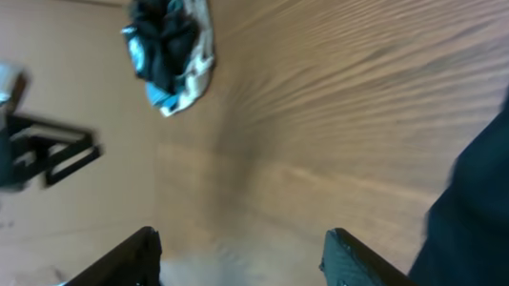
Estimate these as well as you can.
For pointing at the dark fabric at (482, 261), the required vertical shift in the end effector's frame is down.
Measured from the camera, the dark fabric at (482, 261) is 20.3 cm away.
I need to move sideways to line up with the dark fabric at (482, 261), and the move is 15.9 cm right.
